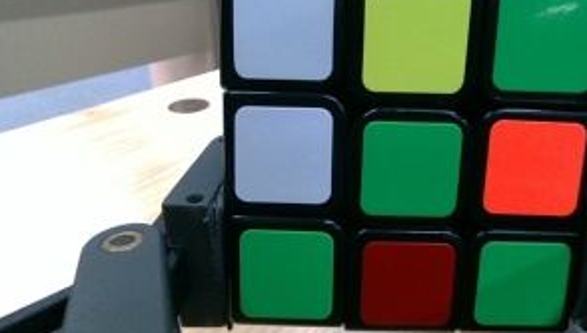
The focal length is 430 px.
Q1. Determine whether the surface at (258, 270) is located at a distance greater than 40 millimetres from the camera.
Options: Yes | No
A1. Yes

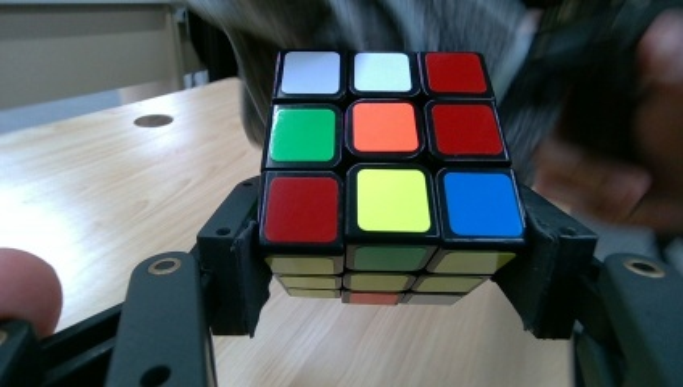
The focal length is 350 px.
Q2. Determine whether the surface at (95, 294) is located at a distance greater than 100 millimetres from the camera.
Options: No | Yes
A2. Yes

